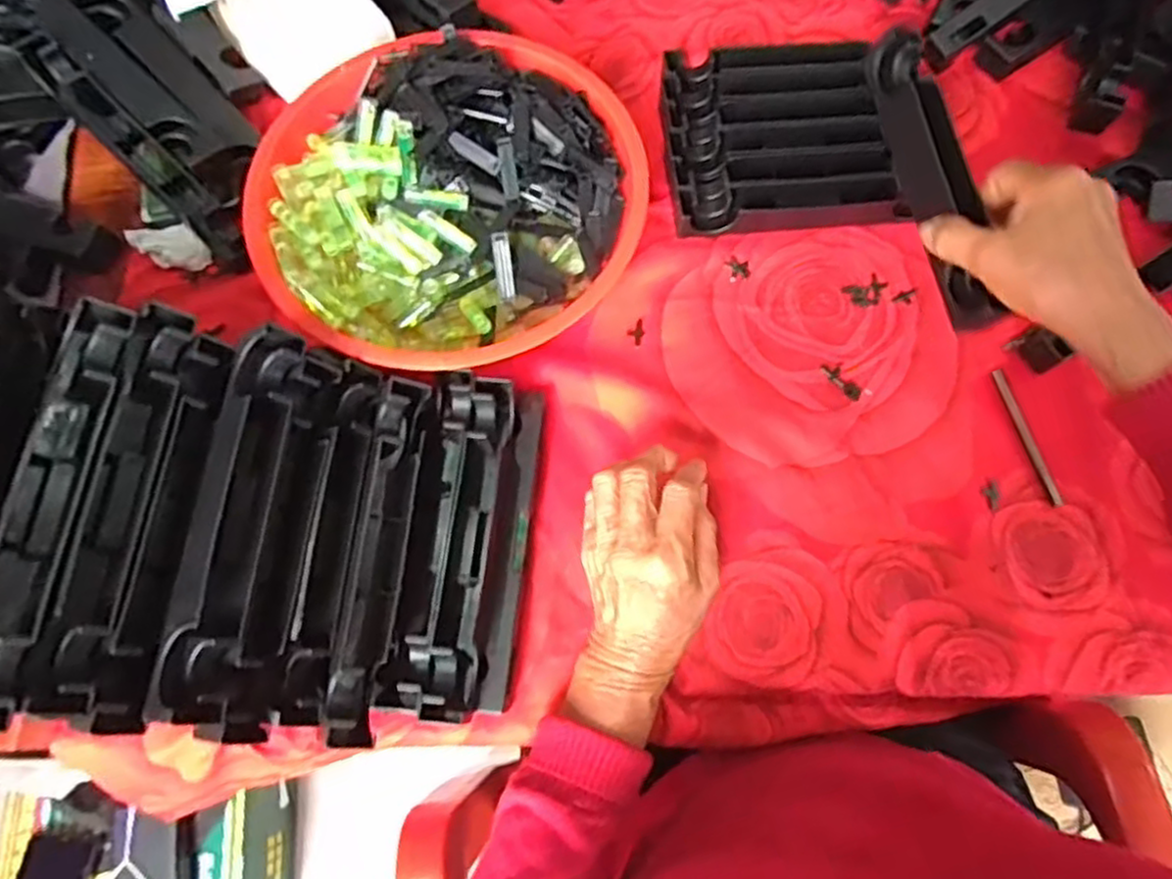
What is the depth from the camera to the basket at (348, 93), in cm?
48.3
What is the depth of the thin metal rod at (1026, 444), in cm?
47.8
